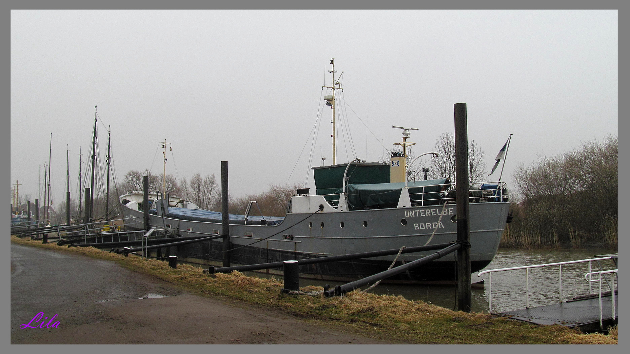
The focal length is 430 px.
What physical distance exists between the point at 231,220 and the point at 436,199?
1018cm

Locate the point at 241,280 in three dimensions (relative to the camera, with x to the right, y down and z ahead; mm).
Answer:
(-1547, 2164, 8969)

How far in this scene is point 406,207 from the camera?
12.8m

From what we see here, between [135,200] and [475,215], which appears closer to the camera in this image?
[475,215]

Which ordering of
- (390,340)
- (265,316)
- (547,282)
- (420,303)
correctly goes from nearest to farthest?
(390,340), (265,316), (420,303), (547,282)

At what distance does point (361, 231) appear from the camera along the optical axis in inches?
542

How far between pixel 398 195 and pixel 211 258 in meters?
10.8

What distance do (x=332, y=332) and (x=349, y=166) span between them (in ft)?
31.4

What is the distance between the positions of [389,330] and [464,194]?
366 centimetres

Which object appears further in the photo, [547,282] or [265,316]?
[547,282]

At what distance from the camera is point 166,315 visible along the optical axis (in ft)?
20.7

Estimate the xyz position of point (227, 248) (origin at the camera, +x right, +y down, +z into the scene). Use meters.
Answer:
(-3.31, 2.71, 16.31)

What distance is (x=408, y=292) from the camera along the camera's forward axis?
42.1 ft

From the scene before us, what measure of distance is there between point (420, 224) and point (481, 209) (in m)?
1.75

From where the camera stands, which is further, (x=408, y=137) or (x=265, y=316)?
(x=408, y=137)

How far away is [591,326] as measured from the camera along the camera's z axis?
667 centimetres

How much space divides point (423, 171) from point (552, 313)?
814cm

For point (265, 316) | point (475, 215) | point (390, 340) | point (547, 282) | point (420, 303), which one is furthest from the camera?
point (547, 282)

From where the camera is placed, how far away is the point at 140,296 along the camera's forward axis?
788 cm

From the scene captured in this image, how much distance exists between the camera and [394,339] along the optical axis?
213 inches

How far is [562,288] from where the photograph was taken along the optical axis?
1325cm

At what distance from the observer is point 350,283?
7.04 metres

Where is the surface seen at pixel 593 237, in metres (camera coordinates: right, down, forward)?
(17.23, 3.74, 26.48)
